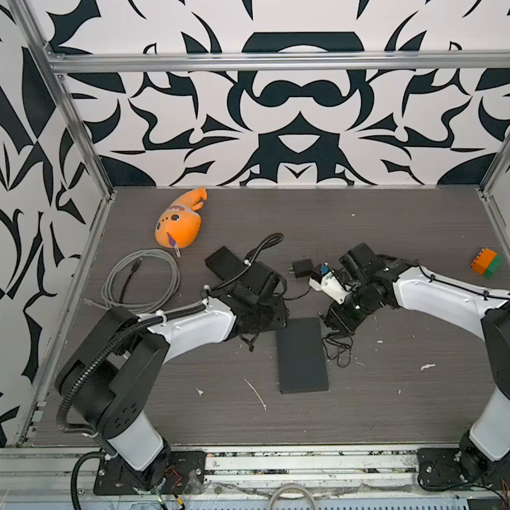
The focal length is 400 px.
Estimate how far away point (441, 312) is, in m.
0.593
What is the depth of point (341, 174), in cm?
125.7
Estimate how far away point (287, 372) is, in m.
0.867
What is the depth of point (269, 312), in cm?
81.4
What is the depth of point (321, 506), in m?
0.721
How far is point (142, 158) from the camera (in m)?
1.198
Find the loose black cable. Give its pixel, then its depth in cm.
(138, 261), 105.2 cm
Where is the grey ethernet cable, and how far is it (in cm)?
(143, 281), 102.7 cm
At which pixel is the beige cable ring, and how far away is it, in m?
(285, 488), 0.721 m
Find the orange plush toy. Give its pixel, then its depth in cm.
(178, 228), 103.5 cm
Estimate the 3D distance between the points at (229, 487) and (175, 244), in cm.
54.8
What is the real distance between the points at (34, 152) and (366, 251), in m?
0.780
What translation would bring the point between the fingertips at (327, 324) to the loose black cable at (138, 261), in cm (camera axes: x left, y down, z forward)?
48.1, -13.3, 14.0
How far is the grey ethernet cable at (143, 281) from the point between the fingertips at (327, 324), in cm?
48.0
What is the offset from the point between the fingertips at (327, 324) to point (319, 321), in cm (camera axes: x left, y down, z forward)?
1.7, -0.6, 0.9
